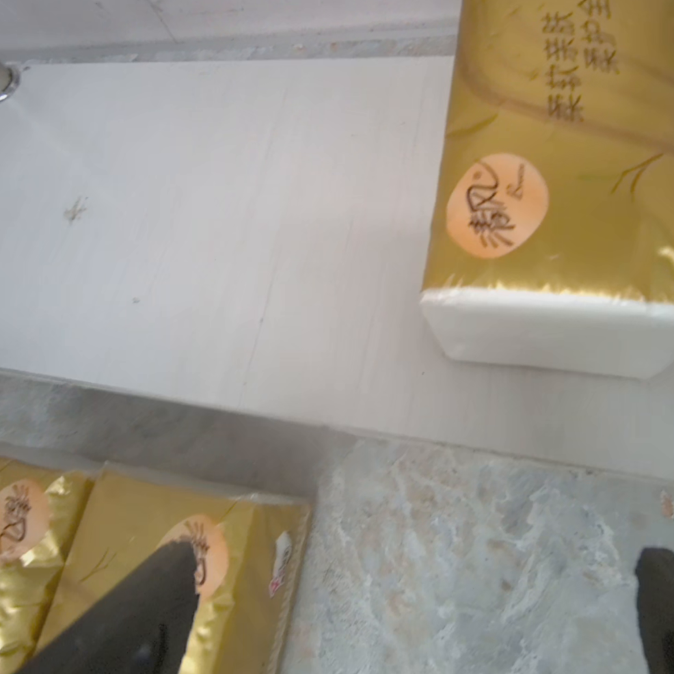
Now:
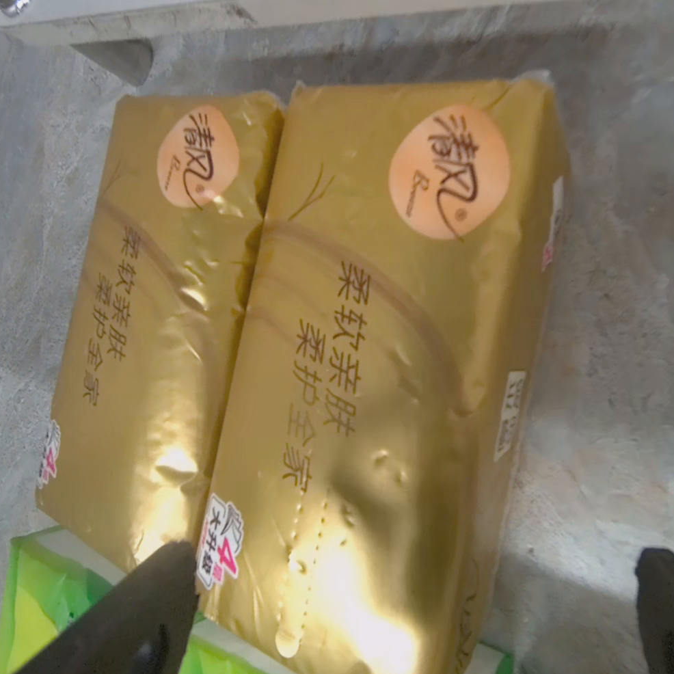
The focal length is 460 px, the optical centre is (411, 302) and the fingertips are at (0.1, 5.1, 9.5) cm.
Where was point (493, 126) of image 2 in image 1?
[220, 533]
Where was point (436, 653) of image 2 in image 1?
out of view
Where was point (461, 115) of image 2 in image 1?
[202, 523]
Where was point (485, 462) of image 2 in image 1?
out of view
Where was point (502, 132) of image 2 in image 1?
[225, 537]
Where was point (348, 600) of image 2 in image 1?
out of view
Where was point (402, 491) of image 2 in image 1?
out of view
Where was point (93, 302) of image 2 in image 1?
out of view
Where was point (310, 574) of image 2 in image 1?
out of view
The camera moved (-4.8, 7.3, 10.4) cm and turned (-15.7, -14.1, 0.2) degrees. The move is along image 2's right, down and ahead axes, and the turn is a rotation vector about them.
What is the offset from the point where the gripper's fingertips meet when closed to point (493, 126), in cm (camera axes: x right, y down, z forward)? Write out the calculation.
In image 1: (220, 533)
Lens distortion: small, but non-square pixels can throw off triangulation
Estimated depth ≈ 11.6 cm
Right of the camera ≈ 2.1 cm
Down from the camera ≈ -4.1 cm
From the fingertips = (right, down, depth) - fingertips = (2.1, -4.1, 11.6) - (0.1, 5.1, 9.5) = (2.0, -9.2, 2.1) cm
Between the fingers? no
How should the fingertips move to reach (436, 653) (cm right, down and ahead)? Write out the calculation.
In image 1: out of view, so can't triangulate
Estimated depth ≈ 11.7 cm
Right of the camera ≈ 0.6 cm
Down from the camera ≈ 8.3 cm
From the fingertips = (right, down, depth) - fingertips = (0.6, 8.3, 11.7) - (0.1, 5.1, 9.5) = (0.5, 3.2, 2.2) cm
Between the fingers? no
